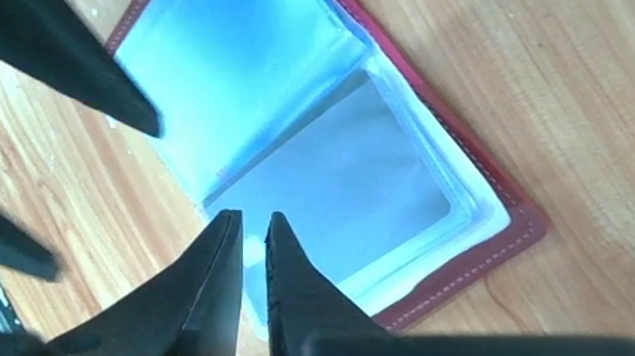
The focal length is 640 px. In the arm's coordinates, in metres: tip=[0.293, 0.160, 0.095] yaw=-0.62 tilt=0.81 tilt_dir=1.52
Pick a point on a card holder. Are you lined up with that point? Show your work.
Card holder: at (315, 134)
Where the gripper would land if lowered straight down: (360, 166)
Offset right in the image ≈ -0.017 m
Offset up in the image ≈ 0.008 m
Image right, in the arm's axes = (cos(yaw), sin(yaw)) = (cos(-0.62), sin(-0.62)) = (0.814, -0.581)
Image up, in the arm's axes = (-sin(yaw), cos(yaw)) = (0.581, 0.814)
Move = offset right × image right + offset up × image up = -0.017 × (0.814, -0.581) + 0.008 × (0.581, 0.814) = (-0.009, 0.016) m
Goal = tip + move = (0.293, 0.160) + (-0.009, 0.016) = (0.284, 0.176) m
Distance to move = √((-0.009)² + 0.016²) = 0.018 m
Lined up (within 0.02 m)? 0.018 < 0.02, so yes
